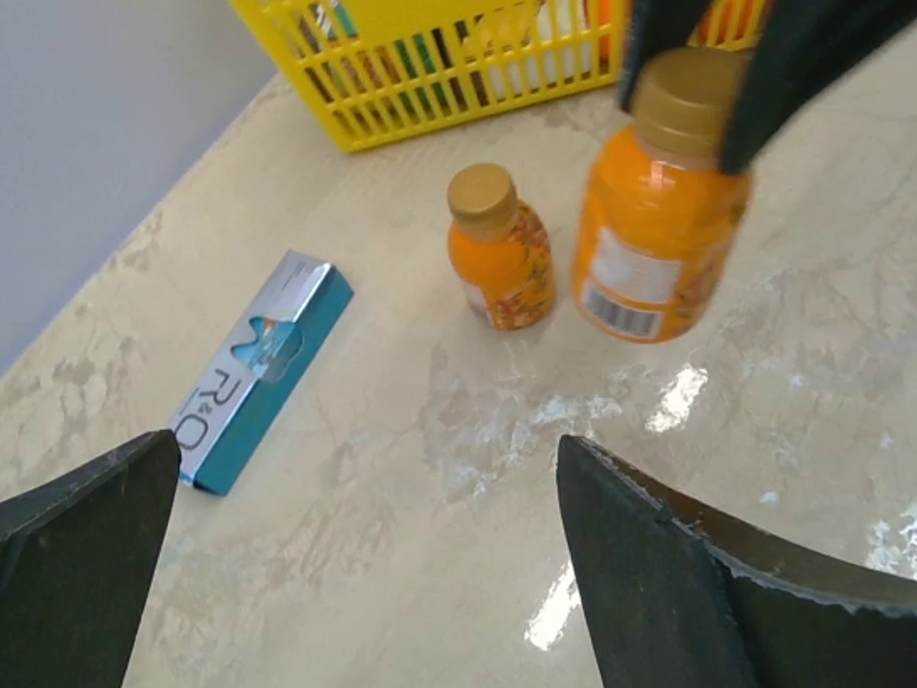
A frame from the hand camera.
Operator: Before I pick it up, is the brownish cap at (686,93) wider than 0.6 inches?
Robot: Yes.
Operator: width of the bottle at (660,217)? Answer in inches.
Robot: 2.2
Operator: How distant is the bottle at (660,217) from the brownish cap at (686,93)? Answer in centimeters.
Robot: 4.4
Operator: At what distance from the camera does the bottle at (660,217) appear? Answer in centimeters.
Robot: 23.7
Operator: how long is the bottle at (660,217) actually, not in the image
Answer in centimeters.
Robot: 12.0
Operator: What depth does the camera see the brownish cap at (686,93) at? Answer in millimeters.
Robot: 211
